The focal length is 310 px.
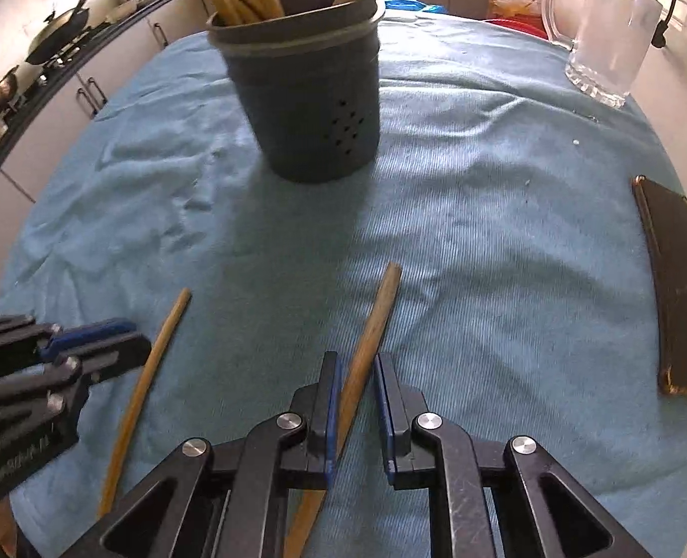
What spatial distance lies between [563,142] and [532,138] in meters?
0.029

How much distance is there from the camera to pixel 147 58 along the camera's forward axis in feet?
2.592

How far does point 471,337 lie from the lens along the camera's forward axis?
0.129 meters

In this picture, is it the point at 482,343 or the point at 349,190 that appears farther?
the point at 349,190

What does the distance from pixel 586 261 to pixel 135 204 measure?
0.990 feet

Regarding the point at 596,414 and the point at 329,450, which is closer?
the point at 329,450

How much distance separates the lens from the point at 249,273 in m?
0.154

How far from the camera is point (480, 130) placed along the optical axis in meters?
0.179

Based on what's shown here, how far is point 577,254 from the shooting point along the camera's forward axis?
136 mm

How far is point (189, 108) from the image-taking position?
0.772 ft

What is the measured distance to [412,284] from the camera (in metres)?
0.142

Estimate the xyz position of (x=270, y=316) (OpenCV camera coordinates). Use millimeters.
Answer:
(-35, 18, 144)

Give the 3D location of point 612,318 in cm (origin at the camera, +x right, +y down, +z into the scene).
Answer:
(14.6, 2.1, 11.9)

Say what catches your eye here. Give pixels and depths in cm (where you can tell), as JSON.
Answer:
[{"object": "thicker stick", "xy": [368, 336], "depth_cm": 13.2}, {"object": "dark utensil holder", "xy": [310, 100], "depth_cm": 11.9}, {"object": "black case", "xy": [682, 286]}]

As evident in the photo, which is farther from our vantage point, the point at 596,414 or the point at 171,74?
the point at 171,74

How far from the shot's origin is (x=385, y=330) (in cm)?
13.5

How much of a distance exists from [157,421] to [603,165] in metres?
0.334

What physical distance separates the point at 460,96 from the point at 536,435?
0.229 meters
